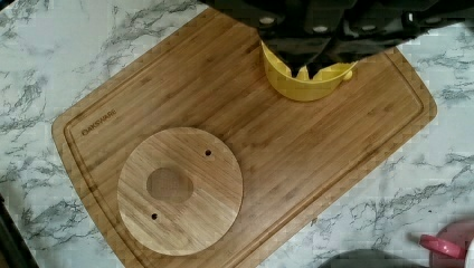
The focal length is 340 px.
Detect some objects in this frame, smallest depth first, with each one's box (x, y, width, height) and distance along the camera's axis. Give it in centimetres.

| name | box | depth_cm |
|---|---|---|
| round wooden lid | [117, 127, 126, 129] | 34.1 |
| wooden cutting board | [53, 9, 383, 259] | 41.6 |

